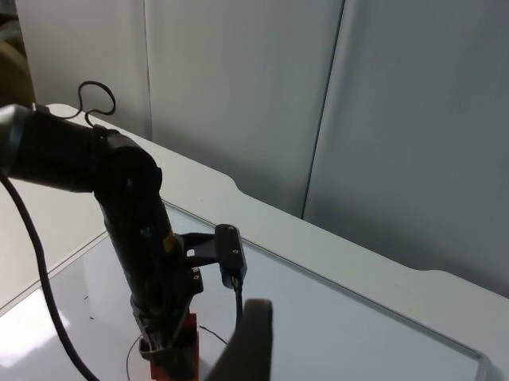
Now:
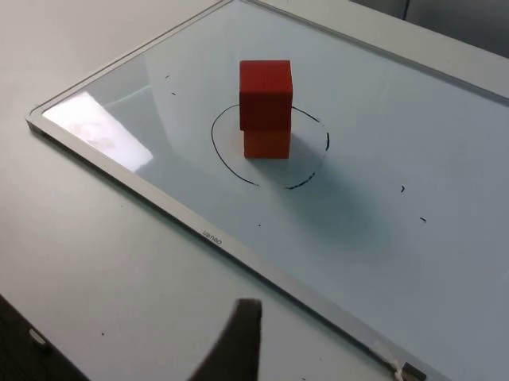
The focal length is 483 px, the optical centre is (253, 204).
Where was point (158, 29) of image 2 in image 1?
[80, 237]
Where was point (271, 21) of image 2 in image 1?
[186, 225]
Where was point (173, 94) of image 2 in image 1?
[92, 318]
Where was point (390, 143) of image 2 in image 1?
[289, 362]
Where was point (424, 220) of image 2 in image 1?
out of view
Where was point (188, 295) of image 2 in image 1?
out of view
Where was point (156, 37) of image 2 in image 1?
[78, 248]
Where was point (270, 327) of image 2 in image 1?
out of view
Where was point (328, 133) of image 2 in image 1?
hidden
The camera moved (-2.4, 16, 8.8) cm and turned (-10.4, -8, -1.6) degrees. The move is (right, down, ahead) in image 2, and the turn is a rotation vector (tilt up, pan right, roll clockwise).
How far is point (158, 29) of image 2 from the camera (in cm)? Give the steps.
In image 1: (80, 237)
Lens distortion: small
With the camera's turn undone = (80, 237) rotated by (10.4, 8, 1.6) degrees = (153, 146)
Shift in y = 146 - 29 = 117 px
Pixels from centre = 146 - 204 = -58 px
Depth = (focal length × move down - pixels from centre × move ahead) / shift = (483 × 16 - (-58) × 8.8) / 117 = (7728 - (-510.4)) / 117 = 8238.4 / 117 = 70.4 cm
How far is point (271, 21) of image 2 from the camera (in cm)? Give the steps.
In image 1: (186, 225)
Lens distortion: small
With the camera's turn undone = (186, 225) rotated by (10.4, 8, 1.6) degrees = (254, 136)
Shift in y = 136 - 21 = 115 px
Pixels from centre = 136 - 204 = -68 px
Depth = (focal length × move down - pixels from centre × move ahead) / shift = (483 × 16 - (-68) × 8.8) / 115 = (7728 - (-598.4)) / 115 = 8326.4 / 115 = 72.4 cm
